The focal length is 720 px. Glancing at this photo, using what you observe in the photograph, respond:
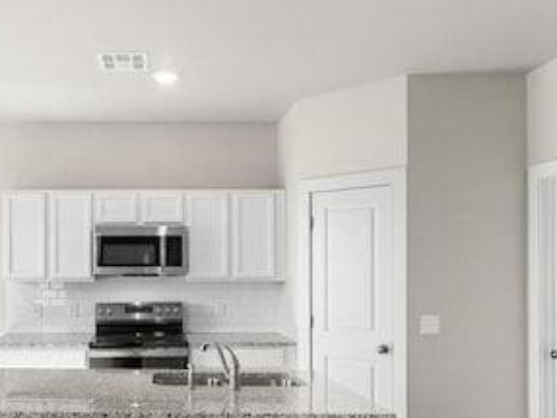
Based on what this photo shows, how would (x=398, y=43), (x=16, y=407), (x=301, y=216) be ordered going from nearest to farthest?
1. (x=16, y=407)
2. (x=398, y=43)
3. (x=301, y=216)

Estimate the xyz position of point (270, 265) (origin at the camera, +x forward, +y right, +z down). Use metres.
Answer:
(5.73, -0.07, 0.45)

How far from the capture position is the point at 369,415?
2696 mm

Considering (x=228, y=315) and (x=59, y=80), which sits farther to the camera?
(x=228, y=315)

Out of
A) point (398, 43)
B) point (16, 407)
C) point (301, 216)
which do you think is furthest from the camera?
point (301, 216)

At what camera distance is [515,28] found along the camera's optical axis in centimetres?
398

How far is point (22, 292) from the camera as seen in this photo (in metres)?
5.70

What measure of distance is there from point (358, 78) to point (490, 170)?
3.32ft

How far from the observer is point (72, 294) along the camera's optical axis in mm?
5756

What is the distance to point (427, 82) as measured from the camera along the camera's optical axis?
476 cm

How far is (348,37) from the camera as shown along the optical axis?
13.2ft

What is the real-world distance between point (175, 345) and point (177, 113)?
1.81 m

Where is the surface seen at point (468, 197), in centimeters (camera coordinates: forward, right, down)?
(473, 118, -6)

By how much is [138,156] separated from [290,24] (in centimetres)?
261

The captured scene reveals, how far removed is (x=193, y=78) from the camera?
4.68 m

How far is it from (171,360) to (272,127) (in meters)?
2.18

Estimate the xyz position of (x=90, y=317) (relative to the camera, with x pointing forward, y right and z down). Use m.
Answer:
(5.77, -1.57, 0.90)

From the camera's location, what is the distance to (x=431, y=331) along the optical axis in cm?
462

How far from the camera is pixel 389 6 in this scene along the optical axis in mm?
3585

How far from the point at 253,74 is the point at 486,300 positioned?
2.04 metres

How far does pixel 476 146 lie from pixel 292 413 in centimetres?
269

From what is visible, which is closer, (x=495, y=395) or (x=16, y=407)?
(x=16, y=407)

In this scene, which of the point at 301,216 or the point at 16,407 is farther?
the point at 301,216
